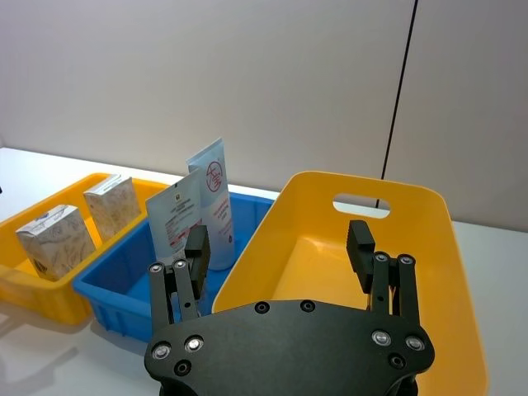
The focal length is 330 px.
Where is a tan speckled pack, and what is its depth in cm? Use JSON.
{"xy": [111, 207], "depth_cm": 44.7}
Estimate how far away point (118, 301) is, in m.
0.335
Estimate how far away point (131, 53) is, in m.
0.609
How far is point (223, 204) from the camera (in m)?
0.410
